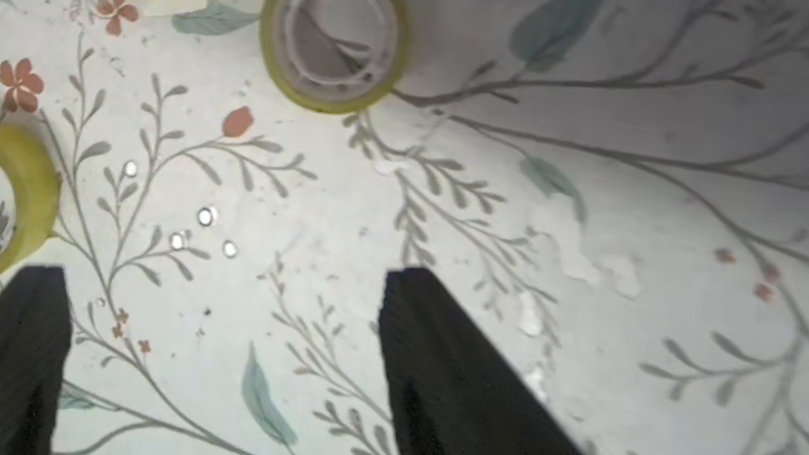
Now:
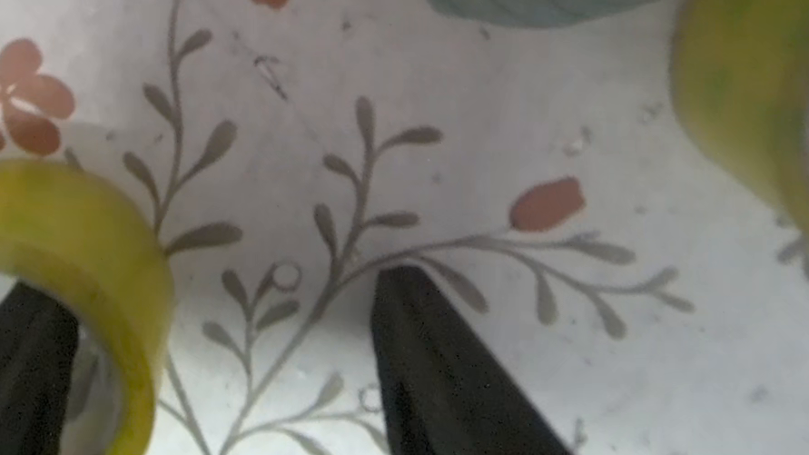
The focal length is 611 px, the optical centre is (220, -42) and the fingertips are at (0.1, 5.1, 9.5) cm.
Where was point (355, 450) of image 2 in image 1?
[172, 277]
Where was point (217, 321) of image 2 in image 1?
[103, 196]
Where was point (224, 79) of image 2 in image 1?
[99, 69]
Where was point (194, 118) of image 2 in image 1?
[89, 89]
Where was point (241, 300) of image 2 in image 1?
[112, 184]
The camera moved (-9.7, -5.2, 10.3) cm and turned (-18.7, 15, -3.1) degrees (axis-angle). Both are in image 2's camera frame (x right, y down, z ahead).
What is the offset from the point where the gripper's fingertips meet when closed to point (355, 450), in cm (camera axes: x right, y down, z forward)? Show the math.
In image 1: (172, 277)
Lens distortion: small
With the camera's turn undone = (172, 277) rotated by (18.7, -15, 3.1) degrees = (5, 56)
Disparity in y = 56 − 450 = -394 px
Pixels from centre = 56 − (-42) = 98 px
Depth = (focal length × move down − pixels from centre × move ahead) ÷ disparity = (611 × (-5.2) − 98 × 10.3) ÷ (-394) = (-3177.2 − 1009.4) ÷ (-394) = -4186.6 ÷ (-394) = 10.6 cm
Right of the camera ≈ 2.4 cm
Down from the camera ≈ 8.0 cm
From the fingertips = (right, down, depth) − fingertips = (2.4, 8.0, 10.6) − (0.1, 5.1, 9.5) = (2.3, 2.9, 1.1) cm
Between the fingers? no
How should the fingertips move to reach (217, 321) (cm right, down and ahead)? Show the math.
In image 1: (103, 196)
Lens distortion: small
With the camera's turn undone = (103, 196) rotated by (18.7, -15, 3.1) degrees = (-70, -15)
Disparity in y = -15 − 321 = -336 px
Pixels from centre = -15 − (-42) = 27 px
Depth = (focal length × move down − pixels from centre × move ahead) ÷ disparity = (611 × (-5.2) − 27 × 10.3) ÷ (-336) = (-3177.2 − 278.1) ÷ (-336) = -3455.3 ÷ (-336) = 10.3 cm
Right of the camera ≈ 0.0 cm
Down from the camera ≈ 5.7 cm
From the fingertips = (right, down, depth) − fingertips = (0.0, 5.7, 10.3) − (0.1, 5.1, 9.5) = (-0.1, 0.6, 0.8) cm
Between the fingers? yes
